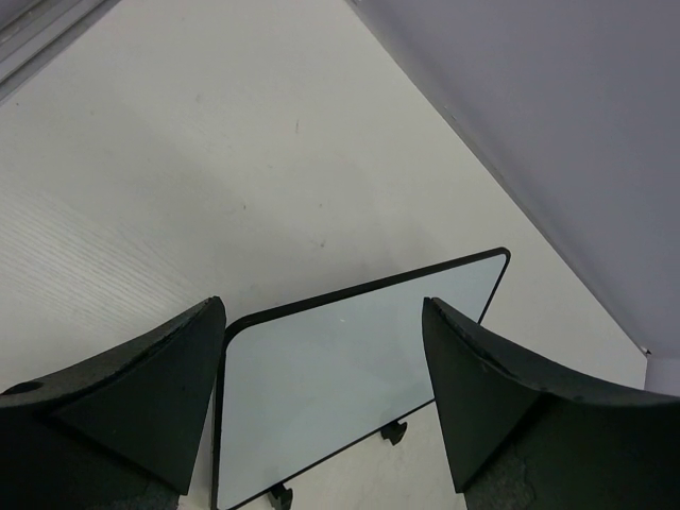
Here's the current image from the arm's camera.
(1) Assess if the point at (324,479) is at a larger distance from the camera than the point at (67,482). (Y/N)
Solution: Y
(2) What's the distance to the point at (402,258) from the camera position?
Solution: 524 mm
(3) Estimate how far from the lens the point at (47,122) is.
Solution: 328 mm
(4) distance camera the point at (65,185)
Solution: 330 mm
